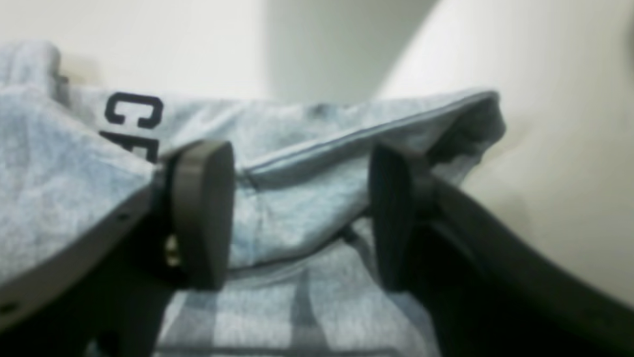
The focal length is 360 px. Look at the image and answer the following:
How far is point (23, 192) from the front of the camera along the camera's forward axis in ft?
0.619

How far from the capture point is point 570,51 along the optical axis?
21.4cm

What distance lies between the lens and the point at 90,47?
0.737 feet

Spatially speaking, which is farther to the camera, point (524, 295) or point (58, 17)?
point (58, 17)

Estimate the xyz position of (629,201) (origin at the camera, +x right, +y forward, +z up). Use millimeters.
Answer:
(170, 201, -13)

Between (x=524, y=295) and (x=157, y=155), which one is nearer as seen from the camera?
(x=524, y=295)

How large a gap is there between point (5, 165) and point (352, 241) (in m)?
0.197

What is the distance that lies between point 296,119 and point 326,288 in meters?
0.093

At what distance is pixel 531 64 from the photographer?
0.700ft

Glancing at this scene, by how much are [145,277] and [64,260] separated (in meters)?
0.018

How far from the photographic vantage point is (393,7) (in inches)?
8.69

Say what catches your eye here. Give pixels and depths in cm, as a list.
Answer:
- cloth (297, 213): 17.6 cm

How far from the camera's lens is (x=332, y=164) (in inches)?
6.75

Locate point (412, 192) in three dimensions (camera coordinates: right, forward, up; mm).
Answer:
(22, 84, -3)

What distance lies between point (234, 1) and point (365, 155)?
0.137 meters

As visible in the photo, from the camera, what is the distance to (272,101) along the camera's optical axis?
0.702 ft

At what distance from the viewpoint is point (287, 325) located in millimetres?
185
